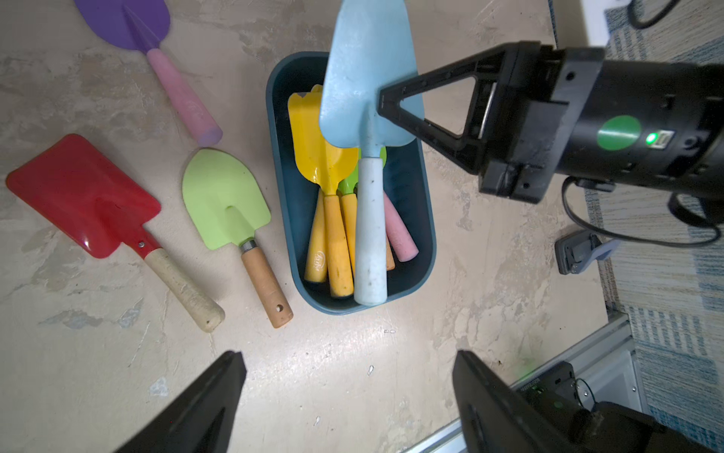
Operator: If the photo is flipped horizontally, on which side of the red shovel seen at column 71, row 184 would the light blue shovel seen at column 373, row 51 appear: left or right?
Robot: left
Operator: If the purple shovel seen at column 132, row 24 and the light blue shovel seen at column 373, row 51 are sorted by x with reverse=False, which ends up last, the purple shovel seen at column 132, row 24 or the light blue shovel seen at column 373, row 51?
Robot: the light blue shovel
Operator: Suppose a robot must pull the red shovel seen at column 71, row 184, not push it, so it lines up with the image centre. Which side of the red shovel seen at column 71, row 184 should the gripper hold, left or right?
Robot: right
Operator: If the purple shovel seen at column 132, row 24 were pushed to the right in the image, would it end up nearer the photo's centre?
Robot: yes
